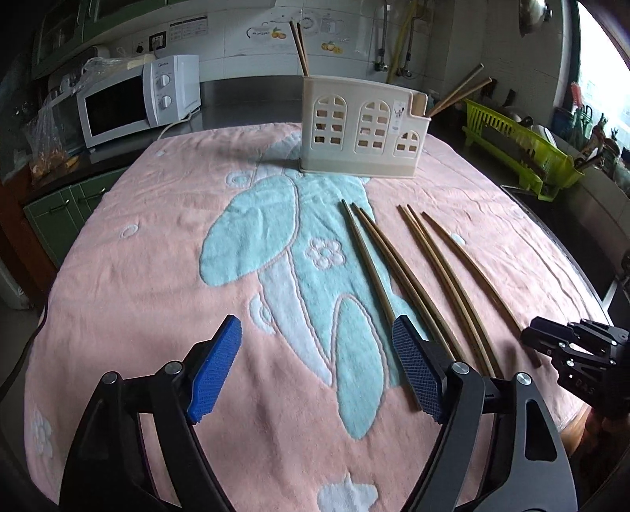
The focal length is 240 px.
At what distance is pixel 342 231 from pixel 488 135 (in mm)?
752

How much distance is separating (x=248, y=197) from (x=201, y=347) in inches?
9.04

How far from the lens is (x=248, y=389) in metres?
0.136

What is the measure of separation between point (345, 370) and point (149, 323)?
157 millimetres

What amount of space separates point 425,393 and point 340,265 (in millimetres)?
158

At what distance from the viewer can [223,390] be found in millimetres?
132

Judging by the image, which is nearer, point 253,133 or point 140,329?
point 140,329

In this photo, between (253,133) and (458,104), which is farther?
(458,104)

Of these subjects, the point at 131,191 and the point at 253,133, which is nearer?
the point at 131,191

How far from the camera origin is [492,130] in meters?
0.570

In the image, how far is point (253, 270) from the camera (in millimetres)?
208

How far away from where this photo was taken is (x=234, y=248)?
8.79 inches

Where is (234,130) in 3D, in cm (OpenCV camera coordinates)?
(-19.4, -28.7, 48.9)

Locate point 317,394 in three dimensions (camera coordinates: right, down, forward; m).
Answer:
(0.000, 0.091, 0.140)

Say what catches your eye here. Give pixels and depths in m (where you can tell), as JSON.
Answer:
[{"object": "microwave", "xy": [138, 98], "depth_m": 0.492}, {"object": "green dish rack", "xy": [523, 149]}]

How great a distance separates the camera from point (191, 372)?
6.8 cm

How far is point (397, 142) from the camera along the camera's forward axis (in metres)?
0.317

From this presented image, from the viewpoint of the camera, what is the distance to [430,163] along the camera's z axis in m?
0.440
